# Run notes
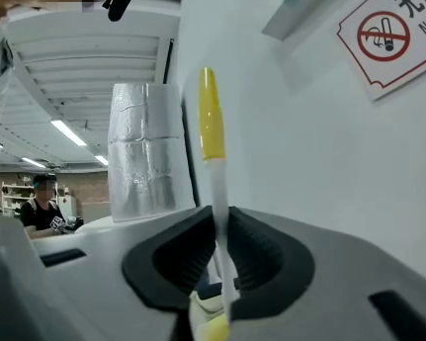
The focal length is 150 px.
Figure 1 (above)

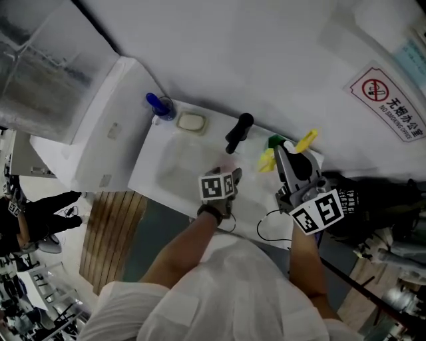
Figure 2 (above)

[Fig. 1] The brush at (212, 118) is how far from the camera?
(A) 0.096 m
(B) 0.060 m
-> A
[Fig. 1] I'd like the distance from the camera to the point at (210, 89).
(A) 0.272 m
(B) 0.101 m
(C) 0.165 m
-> B
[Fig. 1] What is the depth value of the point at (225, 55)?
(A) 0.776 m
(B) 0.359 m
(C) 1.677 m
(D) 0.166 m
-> B
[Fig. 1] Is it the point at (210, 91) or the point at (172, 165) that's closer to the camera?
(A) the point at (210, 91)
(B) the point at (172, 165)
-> A
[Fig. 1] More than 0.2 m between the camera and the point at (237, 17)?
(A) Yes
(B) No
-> A
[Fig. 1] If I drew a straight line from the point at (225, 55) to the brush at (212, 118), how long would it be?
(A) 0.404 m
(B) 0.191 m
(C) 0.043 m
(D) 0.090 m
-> A
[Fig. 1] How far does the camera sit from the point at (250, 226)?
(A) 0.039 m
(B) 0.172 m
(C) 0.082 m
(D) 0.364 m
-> C
